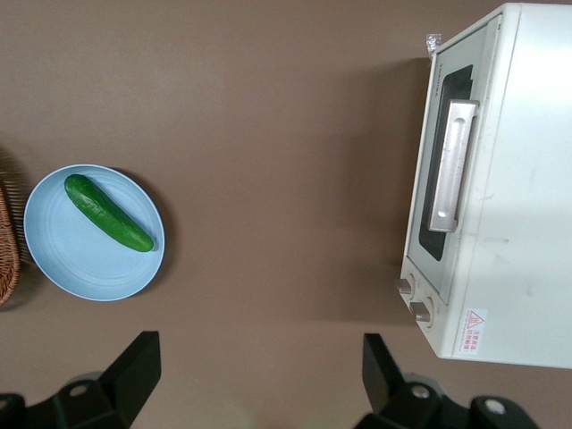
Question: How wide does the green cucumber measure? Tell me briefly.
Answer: Approximately 4.2 centimetres.

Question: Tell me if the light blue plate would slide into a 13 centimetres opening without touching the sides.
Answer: no

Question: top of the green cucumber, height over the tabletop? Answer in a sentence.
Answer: It reaches 4.3 centimetres.

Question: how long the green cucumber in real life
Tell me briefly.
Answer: Estimated 15.8 centimetres.

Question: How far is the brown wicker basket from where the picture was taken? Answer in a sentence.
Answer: That's 55.6 centimetres.

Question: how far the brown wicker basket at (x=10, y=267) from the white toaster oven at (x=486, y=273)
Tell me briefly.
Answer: Best guess: 69.0 centimetres.

